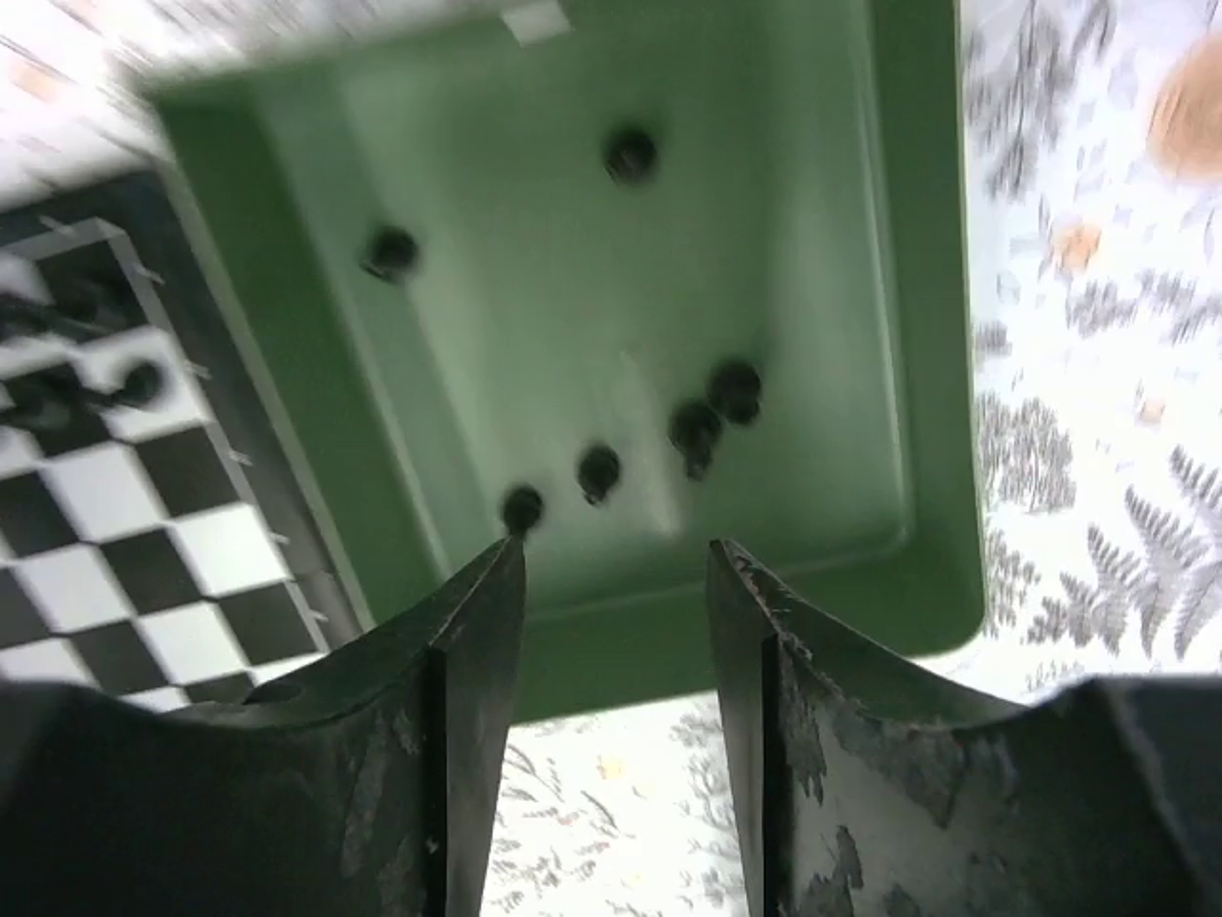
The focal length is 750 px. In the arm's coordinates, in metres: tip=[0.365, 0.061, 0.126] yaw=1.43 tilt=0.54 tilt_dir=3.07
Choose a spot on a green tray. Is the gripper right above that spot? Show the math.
Green tray: pixel (569, 304)
Spot straight below the gripper: (627, 415)
Error right in the picture ≈ -0.019 m
Error up in the picture ≈ 0.039 m
Picture right, in the arm's axes = (cos(yaw), sin(yaw)) = (cos(1.43), sin(1.43)) = (0.140, 0.990)
Picture up, in the arm's axes = (-sin(yaw), cos(yaw)) = (-0.990, 0.140)
Move = error right × picture right + error up × picture up = -0.019 × (0.140, 0.990) + 0.039 × (-0.990, 0.140) = (-0.041, -0.013) m
New position = tip + move = (0.365, 0.061) + (-0.041, -0.013) = (0.324, 0.048) m
Length of the move = √((-0.041)² + (-0.013)²) = 0.043 m
Lined up (within 0.02 m)? 0.043 ≥ 0.02, so no
